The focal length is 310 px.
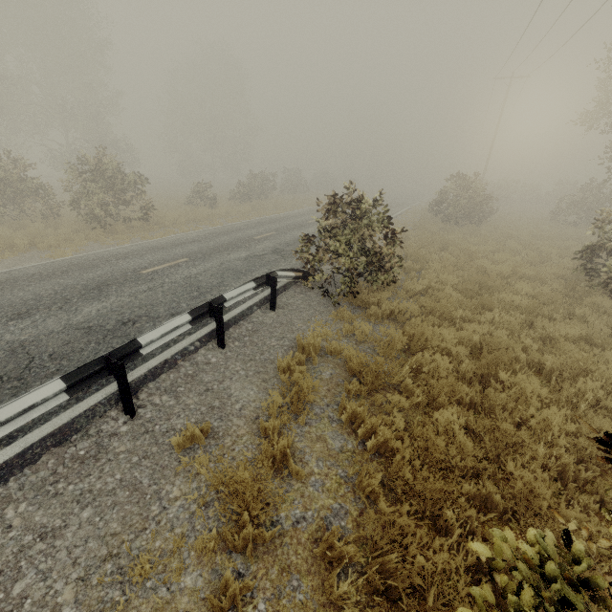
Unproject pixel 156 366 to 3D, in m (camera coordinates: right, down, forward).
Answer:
(-2.42, 0.98, 4.95)

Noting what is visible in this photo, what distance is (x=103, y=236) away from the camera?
42.5ft

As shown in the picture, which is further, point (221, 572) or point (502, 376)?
point (502, 376)

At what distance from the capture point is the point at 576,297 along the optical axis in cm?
895

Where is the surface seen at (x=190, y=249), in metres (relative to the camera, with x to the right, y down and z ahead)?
(-4.29, -2.12, 11.40)

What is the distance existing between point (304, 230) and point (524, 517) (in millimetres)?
14302

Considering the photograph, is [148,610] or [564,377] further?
[564,377]

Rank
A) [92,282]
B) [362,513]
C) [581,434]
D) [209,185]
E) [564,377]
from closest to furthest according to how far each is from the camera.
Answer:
[362,513] → [581,434] → [564,377] → [92,282] → [209,185]

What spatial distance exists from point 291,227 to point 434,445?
1458 centimetres

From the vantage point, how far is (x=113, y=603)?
93.7 inches

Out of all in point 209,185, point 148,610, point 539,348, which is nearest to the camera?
point 148,610

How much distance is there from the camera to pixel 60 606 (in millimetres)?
2352

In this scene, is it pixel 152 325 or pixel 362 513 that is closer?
pixel 362 513

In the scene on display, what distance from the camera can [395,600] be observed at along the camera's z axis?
2574 millimetres

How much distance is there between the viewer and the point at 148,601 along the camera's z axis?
2402 millimetres

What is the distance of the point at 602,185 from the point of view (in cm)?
2089

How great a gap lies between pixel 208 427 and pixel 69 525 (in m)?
1.49

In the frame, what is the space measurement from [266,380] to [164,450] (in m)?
1.76

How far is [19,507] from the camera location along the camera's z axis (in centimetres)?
299

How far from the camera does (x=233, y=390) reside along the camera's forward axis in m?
4.71
